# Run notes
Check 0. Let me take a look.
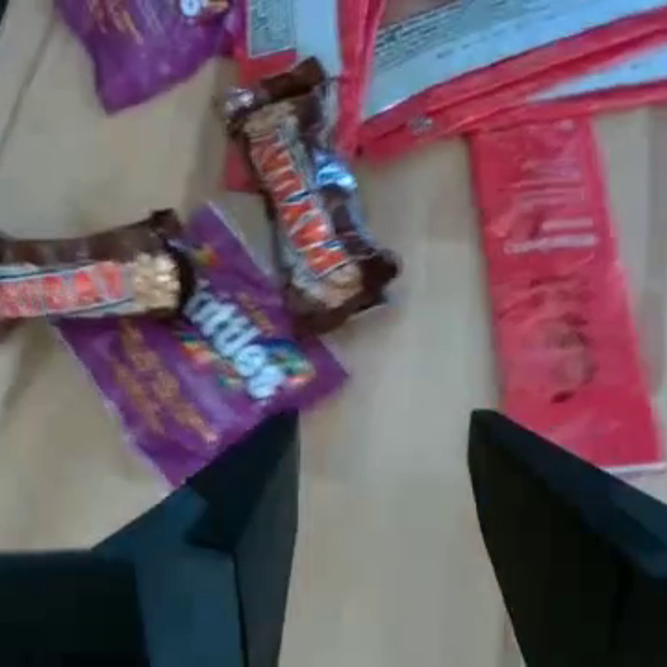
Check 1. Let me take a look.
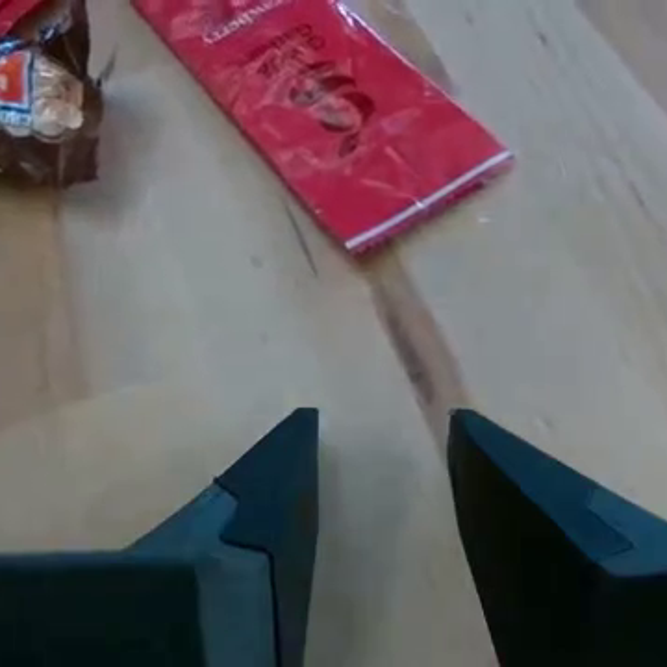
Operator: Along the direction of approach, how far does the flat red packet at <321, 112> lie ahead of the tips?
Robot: 6.2 centimeters
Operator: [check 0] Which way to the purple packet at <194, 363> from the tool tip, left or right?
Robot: left
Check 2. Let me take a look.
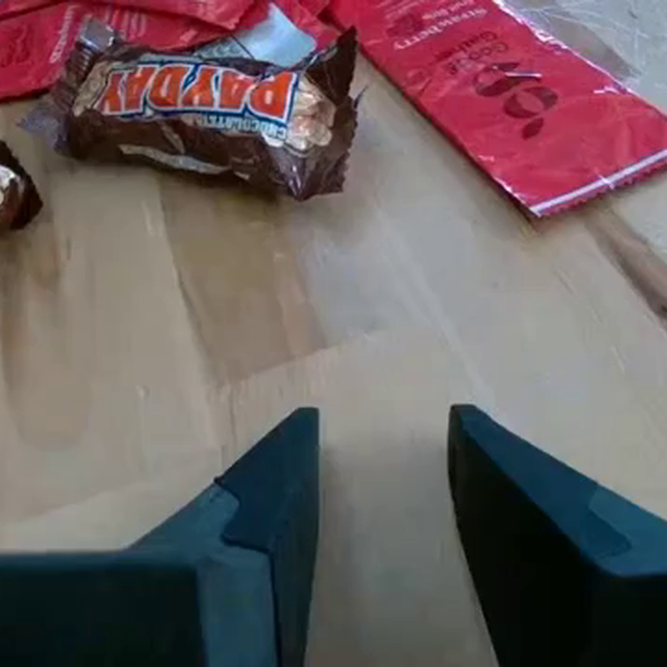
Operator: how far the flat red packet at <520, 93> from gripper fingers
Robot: 10.0 centimeters
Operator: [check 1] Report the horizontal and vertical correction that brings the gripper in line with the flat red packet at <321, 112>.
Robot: left by 1.5 centimeters, up by 5.4 centimeters
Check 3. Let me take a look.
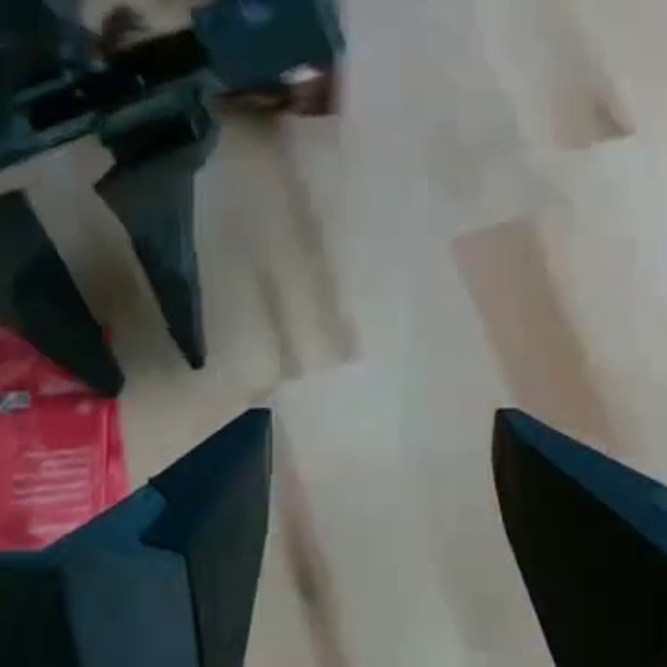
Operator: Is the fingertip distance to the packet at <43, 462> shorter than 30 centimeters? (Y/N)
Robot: Y
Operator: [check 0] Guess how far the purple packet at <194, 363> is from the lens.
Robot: 20.4 centimeters
